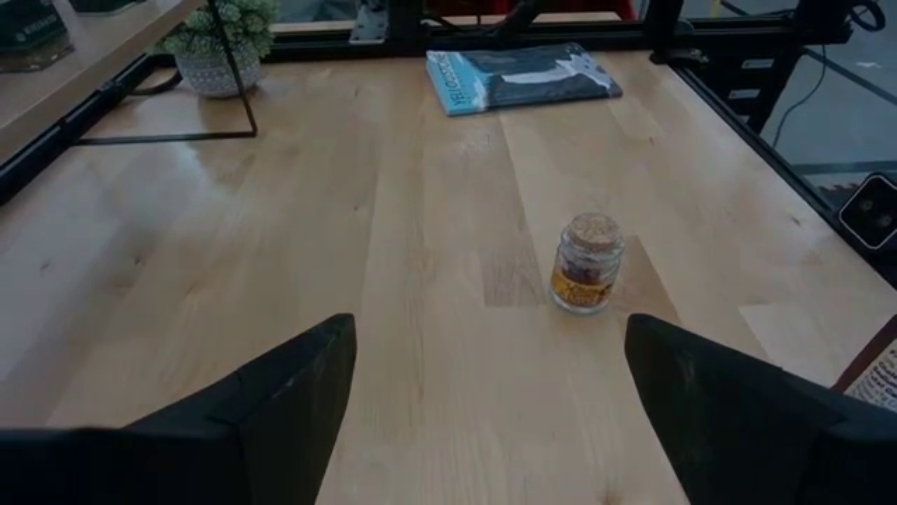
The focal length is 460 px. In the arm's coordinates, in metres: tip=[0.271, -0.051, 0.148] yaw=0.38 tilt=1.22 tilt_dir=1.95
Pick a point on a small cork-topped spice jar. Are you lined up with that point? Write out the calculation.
Small cork-topped spice jar: pixel (590, 250)
Where the gripper would land if lowered straight down: below the picture
Error right in the picture ≈ 0.074 m
Error up in the picture ≈ 0.139 m
Picture right, in the arm's axes = (cos(yaw), sin(yaw)) = (cos(0.38), sin(0.38)) = (0.929, 0.371)
Picture up, in the arm's axes = (-sin(yaw), cos(yaw)) = (-0.371, 0.929)
Move = error right × picture right + error up × picture up = 0.074 × (0.929, 0.371) + 0.139 × (-0.371, 0.929) = (0.017, 0.157) m
Target = tip + move = (0.271, -0.051) + (0.017, 0.157) = (0.288, 0.106) m
Length of the move = √(0.017² + 0.157²) = 0.158 m
Lined up (within 0.02 m)? 0.158 ≥ 0.02, so no
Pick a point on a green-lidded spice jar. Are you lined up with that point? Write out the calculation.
Green-lidded spice jar: pixel (35, 44)
Where the gripper would land if lowered straight down: below the picture
Error right in the picture ≈ -0.242 m
Error up in the picture ≈ 0.197 m
Picture right, in the arm's axes = (cos(yaw), sin(yaw)) = (cos(0.38), sin(0.38)) = (0.929, 0.371)
Picture up, in the arm's axes = (-sin(yaw), cos(yaw)) = (-0.371, 0.929)
Move = error right × picture right + error up × picture up = -0.242 × (0.929, 0.371) + 0.197 × (-0.371, 0.929) = (-0.298, 0.093) m
Target = tip + move = (0.271, -0.051) + (-0.298, 0.093) = (-0.027, 0.042) m
Length of the move = √((-0.298)² + 0.093²) = 0.312 m
Lined up (within 0.02 m)? 0.312 ≥ 0.02, so no
